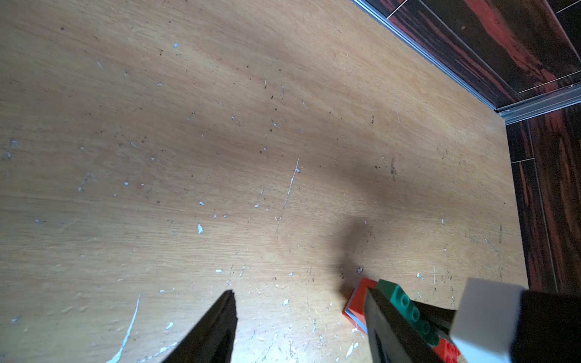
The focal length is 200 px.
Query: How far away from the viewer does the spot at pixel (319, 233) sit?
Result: 9.3 in
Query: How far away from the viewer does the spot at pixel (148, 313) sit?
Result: 6.1 in
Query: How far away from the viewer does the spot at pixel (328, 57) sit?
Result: 11.4 in
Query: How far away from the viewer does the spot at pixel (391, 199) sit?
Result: 12.0 in
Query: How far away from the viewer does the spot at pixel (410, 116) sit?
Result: 14.4 in
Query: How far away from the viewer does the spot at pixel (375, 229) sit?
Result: 11.1 in
